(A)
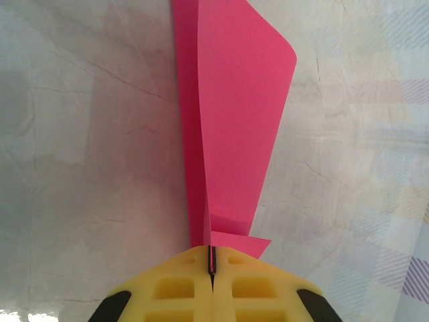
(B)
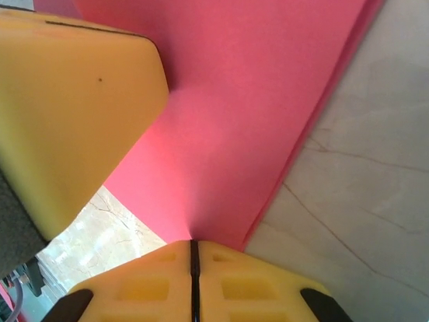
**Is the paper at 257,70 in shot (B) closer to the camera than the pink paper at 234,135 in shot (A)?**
yes

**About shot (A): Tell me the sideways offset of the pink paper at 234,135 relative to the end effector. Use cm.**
1.2cm right

